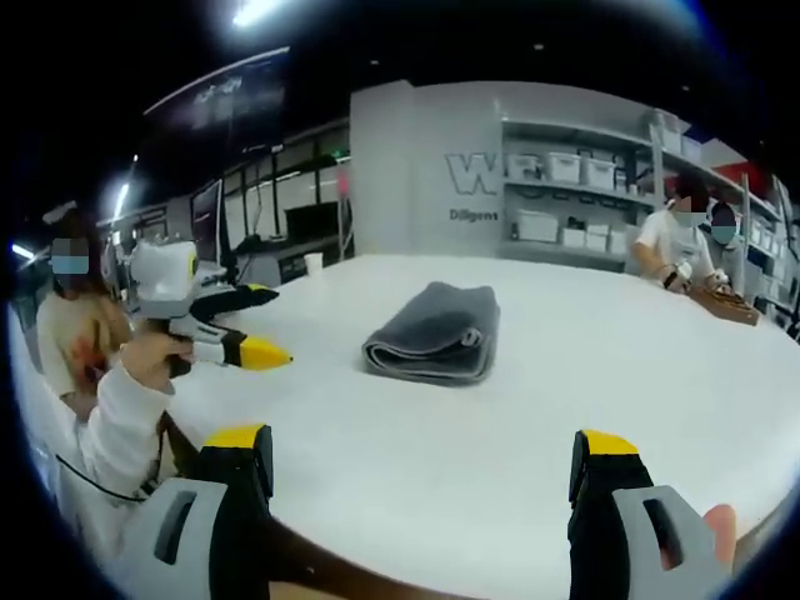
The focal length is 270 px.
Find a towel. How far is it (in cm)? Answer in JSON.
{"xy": [435, 331], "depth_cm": 39.5}
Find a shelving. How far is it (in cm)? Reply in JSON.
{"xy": [565, 186], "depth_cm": 170.8}
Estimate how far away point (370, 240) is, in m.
2.988
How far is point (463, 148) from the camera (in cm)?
241.9
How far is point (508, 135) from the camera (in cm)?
214.9
